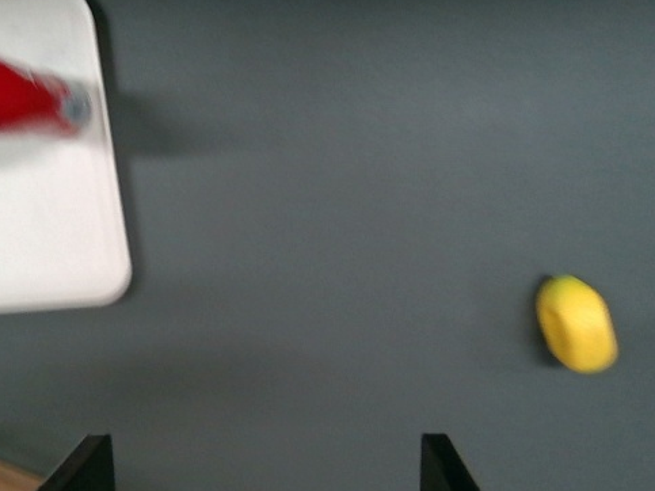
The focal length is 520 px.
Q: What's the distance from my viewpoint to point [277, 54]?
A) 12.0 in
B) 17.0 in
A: B) 17.0 in
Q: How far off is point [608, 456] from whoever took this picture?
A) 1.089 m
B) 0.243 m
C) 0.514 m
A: C) 0.514 m
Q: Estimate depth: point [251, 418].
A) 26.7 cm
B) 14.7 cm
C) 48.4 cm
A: C) 48.4 cm
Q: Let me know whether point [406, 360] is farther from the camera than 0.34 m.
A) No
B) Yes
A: B) Yes
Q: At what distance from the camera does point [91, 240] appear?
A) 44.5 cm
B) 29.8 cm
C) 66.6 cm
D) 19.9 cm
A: A) 44.5 cm
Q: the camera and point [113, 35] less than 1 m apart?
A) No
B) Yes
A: B) Yes
